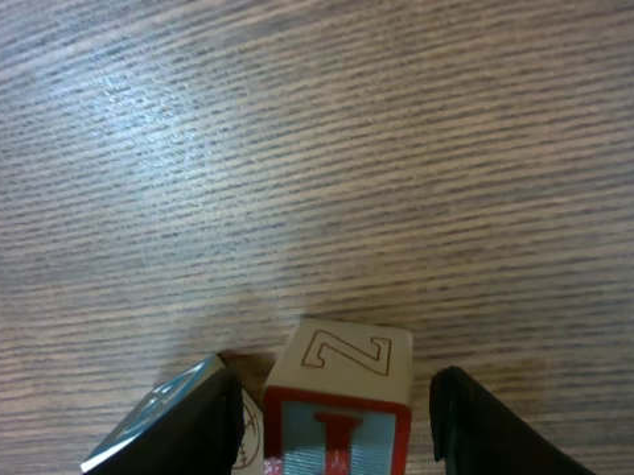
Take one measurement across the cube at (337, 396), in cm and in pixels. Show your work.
Physical span ≈ 2.9 cm
Endpoints: (264, 396), (410, 396)
Span in pixels = 410 - 264 = 146 px
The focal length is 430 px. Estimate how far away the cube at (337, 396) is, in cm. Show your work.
Distance from the camera = focal length · physical span / span in pixels = 430 · 2.9 / 146 = 8.5 cm
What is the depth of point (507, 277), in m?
0.103
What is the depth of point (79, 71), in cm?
10.7
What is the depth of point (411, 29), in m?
0.092
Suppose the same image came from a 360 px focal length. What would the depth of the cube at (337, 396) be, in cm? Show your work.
Distance from the camera = focal length · physical span / span in pixels = 360 · 2.9 / 146 = 7.2 cm
